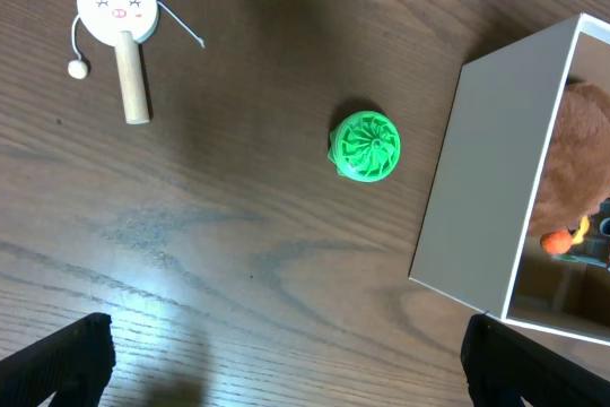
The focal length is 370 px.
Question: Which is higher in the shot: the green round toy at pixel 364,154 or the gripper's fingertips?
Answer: The green round toy at pixel 364,154.

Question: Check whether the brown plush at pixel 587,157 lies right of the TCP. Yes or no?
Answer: Yes.

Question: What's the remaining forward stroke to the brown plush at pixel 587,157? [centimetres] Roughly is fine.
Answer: 16 centimetres.

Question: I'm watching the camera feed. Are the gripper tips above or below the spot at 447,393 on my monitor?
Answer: Above.

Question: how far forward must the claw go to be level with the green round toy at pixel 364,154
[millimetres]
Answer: 183 millimetres.

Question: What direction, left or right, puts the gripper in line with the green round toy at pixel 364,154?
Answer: Right.

